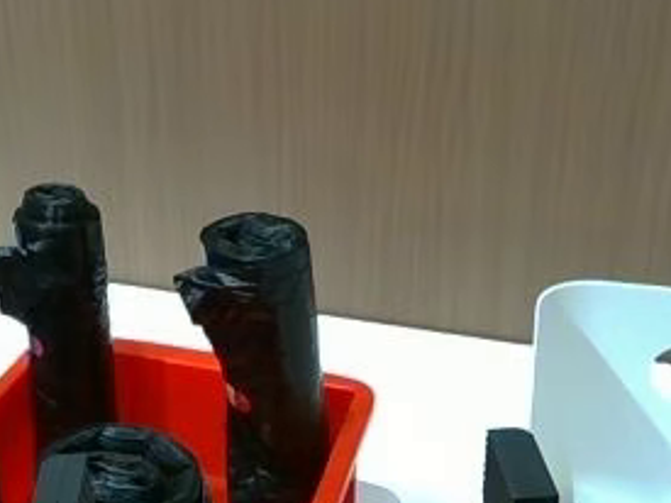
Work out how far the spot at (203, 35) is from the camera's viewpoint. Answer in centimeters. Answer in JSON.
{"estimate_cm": 60.0}
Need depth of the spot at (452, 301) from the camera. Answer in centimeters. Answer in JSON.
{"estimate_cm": 64.2}
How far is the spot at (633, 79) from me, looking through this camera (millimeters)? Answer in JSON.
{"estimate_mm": 550}
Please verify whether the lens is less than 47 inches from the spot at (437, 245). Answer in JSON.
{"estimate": true}
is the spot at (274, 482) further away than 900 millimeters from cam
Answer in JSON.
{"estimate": false}
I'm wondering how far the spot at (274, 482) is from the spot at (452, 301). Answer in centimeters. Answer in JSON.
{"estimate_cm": 24.8}
